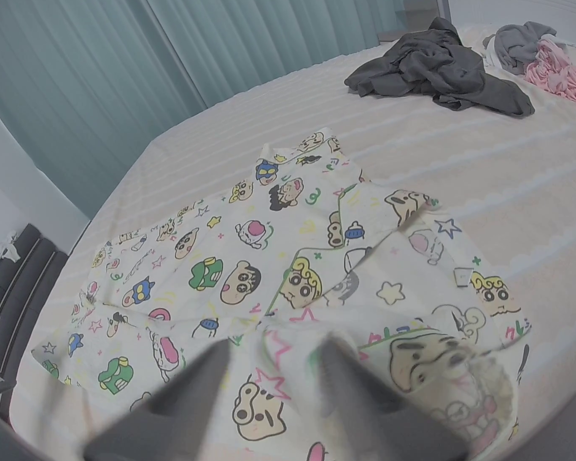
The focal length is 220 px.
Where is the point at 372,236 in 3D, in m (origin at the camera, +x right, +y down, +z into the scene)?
(0.078, 0.006, 0.196)

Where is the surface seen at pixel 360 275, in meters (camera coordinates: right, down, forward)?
(0.065, 0.040, 0.189)

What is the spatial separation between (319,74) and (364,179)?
80.3 cm

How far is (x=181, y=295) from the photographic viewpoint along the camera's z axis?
243mm

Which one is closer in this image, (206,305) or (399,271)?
(399,271)

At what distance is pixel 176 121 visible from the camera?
1.335 meters

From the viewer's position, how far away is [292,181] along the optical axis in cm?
27.8

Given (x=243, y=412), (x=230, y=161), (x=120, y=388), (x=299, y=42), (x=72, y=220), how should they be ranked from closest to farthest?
(x=243, y=412) < (x=120, y=388) < (x=230, y=161) < (x=299, y=42) < (x=72, y=220)

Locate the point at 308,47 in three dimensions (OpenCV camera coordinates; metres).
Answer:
(0.153, -1.174, 1.153)

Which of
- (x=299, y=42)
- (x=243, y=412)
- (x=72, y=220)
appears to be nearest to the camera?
(x=243, y=412)

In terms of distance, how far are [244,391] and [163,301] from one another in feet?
0.532

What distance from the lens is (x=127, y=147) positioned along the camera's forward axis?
55.34 inches

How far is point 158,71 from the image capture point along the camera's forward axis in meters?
1.075

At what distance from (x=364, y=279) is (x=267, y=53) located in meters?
1.510

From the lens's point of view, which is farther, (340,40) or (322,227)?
(340,40)

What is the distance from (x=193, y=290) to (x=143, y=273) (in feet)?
0.378

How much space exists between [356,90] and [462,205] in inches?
17.82

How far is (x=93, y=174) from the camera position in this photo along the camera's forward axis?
4.889 feet

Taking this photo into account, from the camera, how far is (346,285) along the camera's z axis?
187 millimetres

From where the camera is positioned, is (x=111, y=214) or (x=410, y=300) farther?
(x=111, y=214)

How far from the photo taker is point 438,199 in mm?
216

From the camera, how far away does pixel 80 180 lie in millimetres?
1479

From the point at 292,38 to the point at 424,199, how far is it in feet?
4.890
